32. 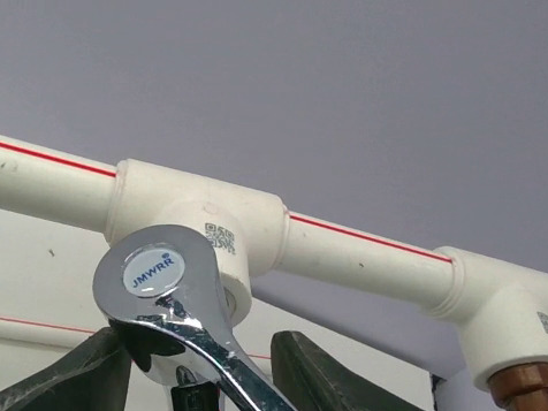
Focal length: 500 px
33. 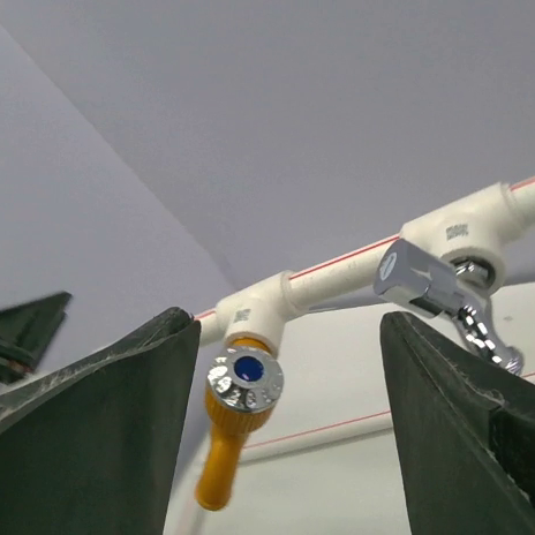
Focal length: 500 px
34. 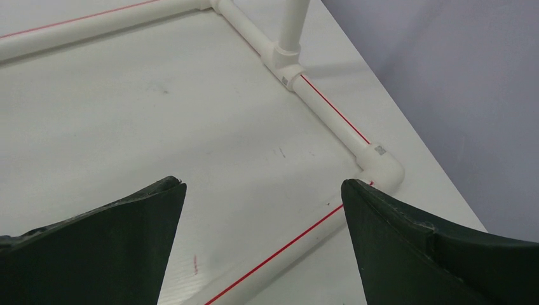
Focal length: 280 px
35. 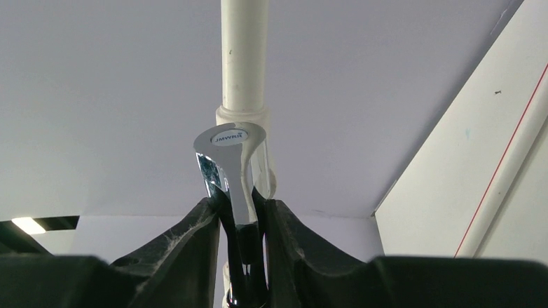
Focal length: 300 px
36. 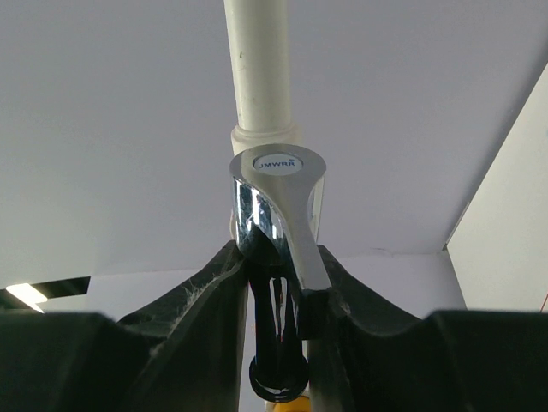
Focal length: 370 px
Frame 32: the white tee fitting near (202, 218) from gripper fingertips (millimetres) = 41
